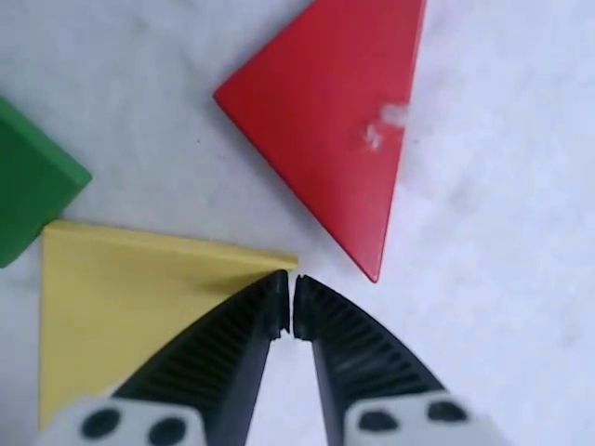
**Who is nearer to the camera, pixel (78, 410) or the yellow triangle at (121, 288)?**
pixel (78, 410)

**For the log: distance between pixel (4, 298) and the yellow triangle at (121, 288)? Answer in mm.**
approximately 36 mm

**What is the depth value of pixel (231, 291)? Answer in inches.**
approximately 4.7 in

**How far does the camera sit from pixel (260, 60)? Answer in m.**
approximately 0.097 m

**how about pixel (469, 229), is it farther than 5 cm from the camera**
yes

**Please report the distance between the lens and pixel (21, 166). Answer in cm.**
approximately 10.1 cm

